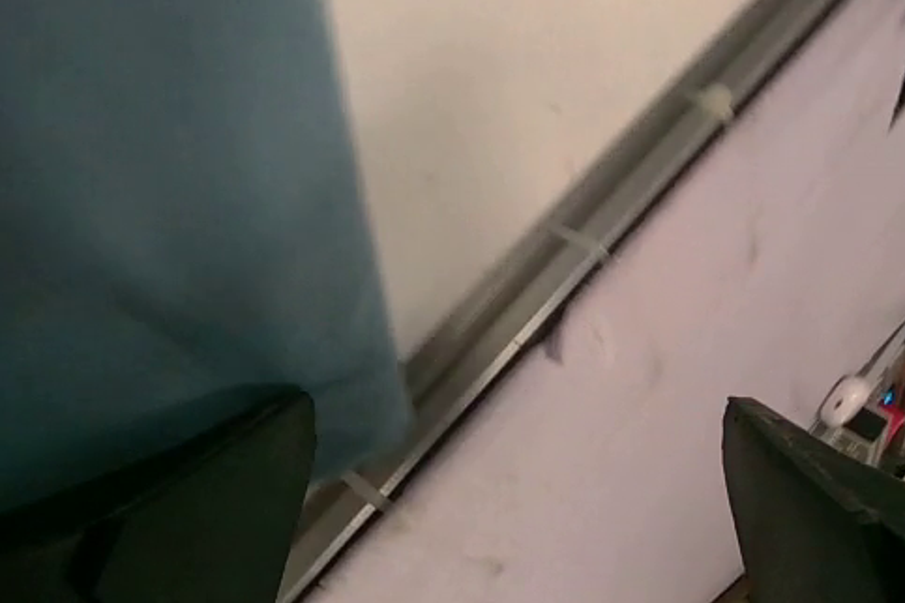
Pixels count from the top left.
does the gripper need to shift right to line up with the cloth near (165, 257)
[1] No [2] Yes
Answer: 1
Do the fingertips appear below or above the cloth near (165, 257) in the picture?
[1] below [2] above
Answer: 1
